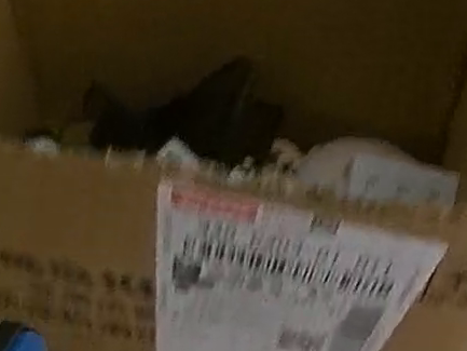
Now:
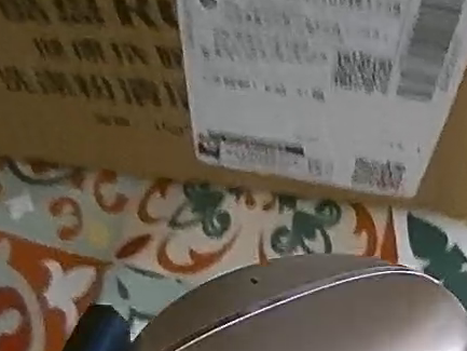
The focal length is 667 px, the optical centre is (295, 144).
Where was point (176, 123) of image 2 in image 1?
[142, 349]
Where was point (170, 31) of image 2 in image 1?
[147, 299]
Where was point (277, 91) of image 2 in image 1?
[231, 343]
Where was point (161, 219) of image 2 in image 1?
out of view
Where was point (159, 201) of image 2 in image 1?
out of view
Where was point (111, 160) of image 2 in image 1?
out of view
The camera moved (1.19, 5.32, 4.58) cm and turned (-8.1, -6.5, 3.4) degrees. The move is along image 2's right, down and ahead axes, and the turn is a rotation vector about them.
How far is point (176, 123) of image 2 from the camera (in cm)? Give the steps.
In image 1: (142, 349)
Lens distortion: too large to triangulate
Depth by eye ~ 21.3 cm
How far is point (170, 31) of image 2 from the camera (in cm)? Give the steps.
In image 1: (147, 299)
Lens distortion: too large to triangulate
Depth by eye ~ 17.6 cm
